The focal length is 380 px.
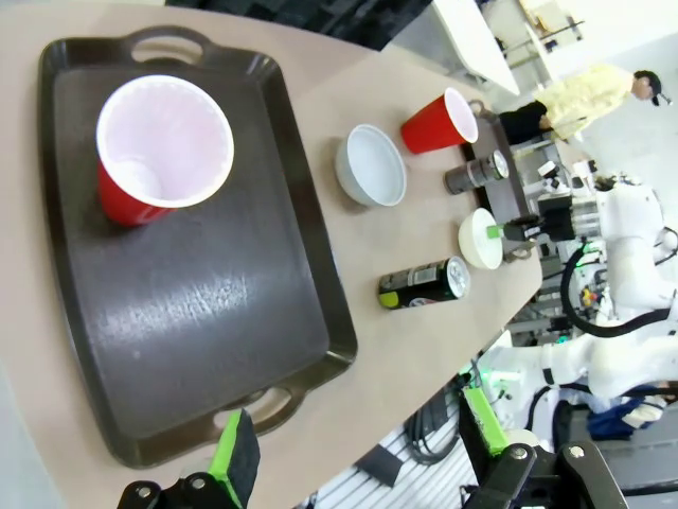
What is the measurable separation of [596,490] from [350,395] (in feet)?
1.400

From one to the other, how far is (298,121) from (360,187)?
12.4 centimetres

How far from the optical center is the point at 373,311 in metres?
0.533

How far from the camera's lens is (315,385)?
0.412 meters

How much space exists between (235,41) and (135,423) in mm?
467

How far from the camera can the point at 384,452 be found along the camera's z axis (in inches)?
27.30

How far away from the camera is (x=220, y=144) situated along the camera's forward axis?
272mm

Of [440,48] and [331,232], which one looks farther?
[440,48]

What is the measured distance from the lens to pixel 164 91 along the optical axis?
24.8 centimetres

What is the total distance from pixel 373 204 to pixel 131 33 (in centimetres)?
37.7

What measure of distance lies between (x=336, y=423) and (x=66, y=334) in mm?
331

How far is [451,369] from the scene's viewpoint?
0.639 meters

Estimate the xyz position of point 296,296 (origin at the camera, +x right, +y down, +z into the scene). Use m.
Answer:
(-0.041, 0.039, 0.445)

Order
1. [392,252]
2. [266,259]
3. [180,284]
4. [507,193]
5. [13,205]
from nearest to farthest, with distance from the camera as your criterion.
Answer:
1. [13,205]
2. [180,284]
3. [266,259]
4. [392,252]
5. [507,193]

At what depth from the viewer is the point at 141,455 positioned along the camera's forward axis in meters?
0.273

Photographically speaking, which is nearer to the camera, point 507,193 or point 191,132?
point 191,132

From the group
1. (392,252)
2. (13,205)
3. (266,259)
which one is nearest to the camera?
(13,205)

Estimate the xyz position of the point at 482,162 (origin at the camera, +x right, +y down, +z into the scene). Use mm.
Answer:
(281, -185, 660)

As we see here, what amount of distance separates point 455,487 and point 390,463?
33.2 cm

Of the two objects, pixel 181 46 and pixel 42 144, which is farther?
pixel 181 46

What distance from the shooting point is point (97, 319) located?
11.25 inches

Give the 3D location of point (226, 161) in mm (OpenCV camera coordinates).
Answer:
(-77, -74, 270)

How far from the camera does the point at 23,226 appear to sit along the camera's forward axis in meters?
0.249
